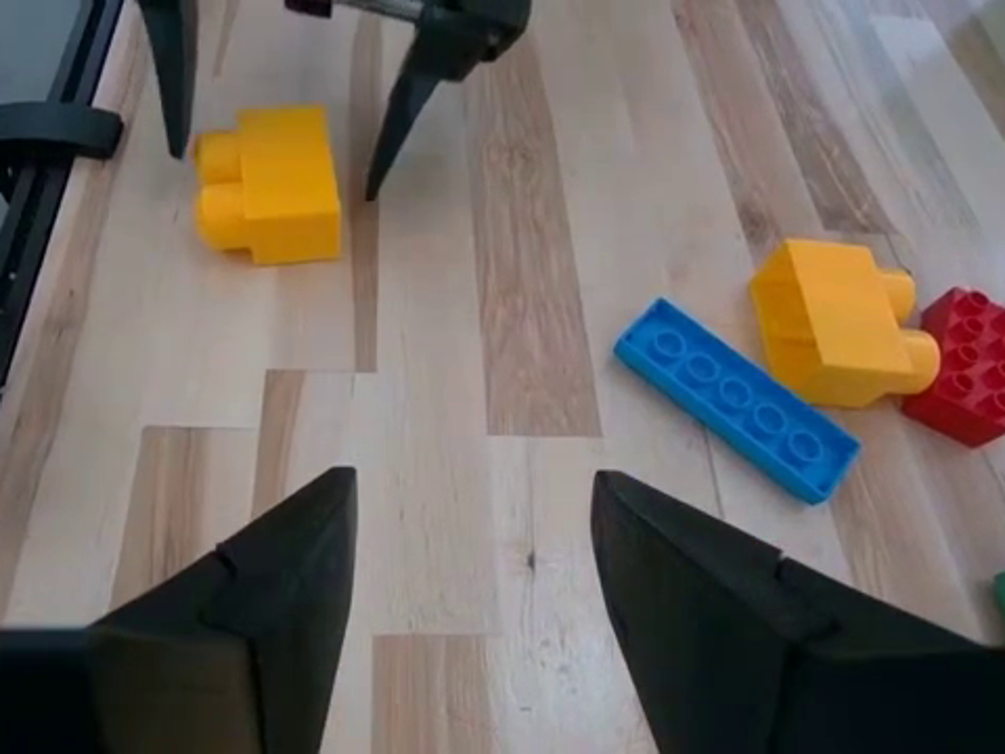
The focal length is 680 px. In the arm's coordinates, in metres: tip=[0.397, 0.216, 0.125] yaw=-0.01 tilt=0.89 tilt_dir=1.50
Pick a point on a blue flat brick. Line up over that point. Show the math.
Blue flat brick: pixel (738, 398)
Going straight down, the gripper lands at: (417, 642)
Offset right in the image: about 0.129 m
Offset up in the image: about 0.092 m
Image right, in the arm's axes = (cos(yaw), sin(yaw)) = (cos(-0.01), sin(-0.01)) = (1.000, -0.010)
Image up, in the arm's axes = (-sin(yaw), cos(yaw)) = (0.010, 1.000)
Move = offset right * image right + offset up * image up = 0.129 * (1.000, -0.010) + 0.092 * (0.010, 1.000) = (0.130, 0.091) m
Target = tip + move = (0.397, 0.216) + (0.130, 0.091) = (0.527, 0.307) m
Length of the move = sqrt(0.130^2 + 0.091^2) = 0.159 m
Lined up before the move (within 0.02 m)? 0.159 >= 0.02, so no
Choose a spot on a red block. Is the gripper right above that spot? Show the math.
Red block: pixel (966, 367)
Going straight down, the gripper lands at: (417, 642)
Offset right in the image: about 0.227 m
Offset up in the image: about 0.106 m
Image right, in the arm's axes = (cos(yaw), sin(yaw)) = (cos(-0.01), sin(-0.01)) = (1.000, -0.010)
Image up, in the arm's axes = (-sin(yaw), cos(yaw)) = (0.010, 1.000)
Move = offset right * image right + offset up * image up = 0.227 * (1.000, -0.010) + 0.106 * (0.010, 1.000) = (0.228, 0.104) m
Target = tip + move = (0.397, 0.216) + (0.228, 0.104) = (0.625, 0.320) m
Length of the move = sqrt(0.228^2 + 0.104^2) = 0.251 m
Lined up (within 0.02 m)? 0.251 >= 0.02, so no
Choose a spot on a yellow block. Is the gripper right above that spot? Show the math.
Yellow block: pixel (832, 315)
Going straight down, the gripper lands at: (417, 642)
Offset right in the image: about 0.166 m
Offset up in the image: about 0.121 m
Image right, in the arm's axes = (cos(yaw), sin(yaw)) = (cos(-0.01), sin(-0.01)) = (1.000, -0.010)
Image up, in the arm's axes = (-sin(yaw), cos(yaw)) = (0.010, 1.000)
Move = offset right * image right + offset up * image up = 0.166 * (1.000, -0.010) + 0.121 * (0.010, 1.000) = (0.167, 0.119) m
Target = tip + move = (0.397, 0.216) + (0.167, 0.119) = (0.564, 0.335) m
Length of the move = sqrt(0.167^2 + 0.119^2) = 0.205 m
Lined up (within 0.02 m)? 0.205 >= 0.02, so no
